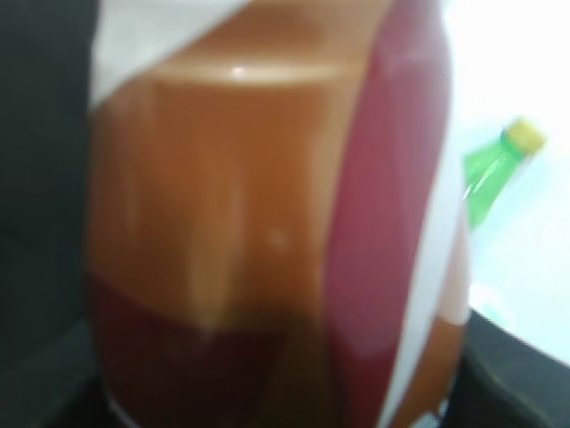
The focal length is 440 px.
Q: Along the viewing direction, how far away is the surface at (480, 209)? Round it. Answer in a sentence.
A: The camera's distance to the surface at (480, 209) comes out to 0.20 meters.
